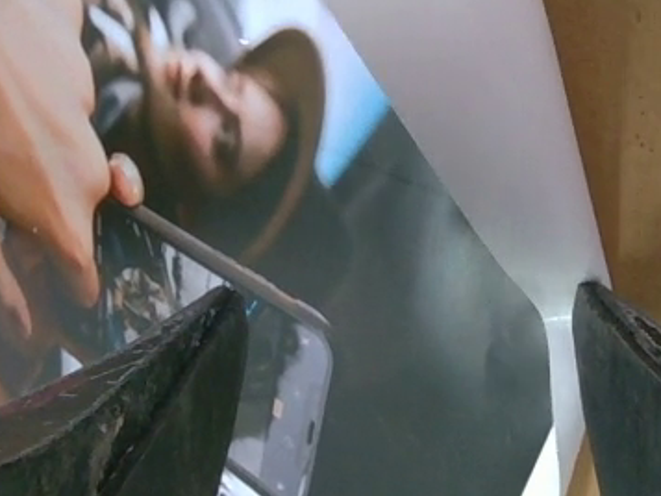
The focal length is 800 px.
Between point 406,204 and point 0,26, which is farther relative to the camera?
point 0,26

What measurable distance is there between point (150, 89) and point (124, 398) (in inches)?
5.92

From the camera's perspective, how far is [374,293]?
0.188m

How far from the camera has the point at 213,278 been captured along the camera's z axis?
234 millimetres

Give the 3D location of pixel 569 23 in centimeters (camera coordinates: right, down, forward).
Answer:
(4.3, -4.0, 13.7)

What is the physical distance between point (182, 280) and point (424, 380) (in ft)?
0.301

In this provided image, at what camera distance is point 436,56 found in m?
0.143

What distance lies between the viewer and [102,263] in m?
0.275

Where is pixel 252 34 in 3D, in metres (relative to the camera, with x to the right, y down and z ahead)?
(-0.018, -0.052, 0.195)

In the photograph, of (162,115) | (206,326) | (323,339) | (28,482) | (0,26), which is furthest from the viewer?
(0,26)

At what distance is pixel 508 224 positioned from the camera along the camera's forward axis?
0.494 ft

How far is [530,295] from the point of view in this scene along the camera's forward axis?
0.155m

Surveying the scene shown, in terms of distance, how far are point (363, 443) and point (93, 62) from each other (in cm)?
13.8

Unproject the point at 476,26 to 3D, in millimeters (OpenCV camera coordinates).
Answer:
(26, -39, 137)

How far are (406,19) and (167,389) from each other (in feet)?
0.256

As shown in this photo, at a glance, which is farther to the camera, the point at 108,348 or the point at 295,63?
the point at 108,348

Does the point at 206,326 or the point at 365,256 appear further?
the point at 365,256

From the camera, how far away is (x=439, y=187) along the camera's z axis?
163mm

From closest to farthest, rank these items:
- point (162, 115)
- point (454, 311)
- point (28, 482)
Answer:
point (28, 482)
point (454, 311)
point (162, 115)

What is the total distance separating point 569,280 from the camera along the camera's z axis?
5.77 inches

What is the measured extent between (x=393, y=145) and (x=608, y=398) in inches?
2.83

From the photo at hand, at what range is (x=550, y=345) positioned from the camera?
0.156 metres

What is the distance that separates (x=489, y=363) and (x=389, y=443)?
43 millimetres
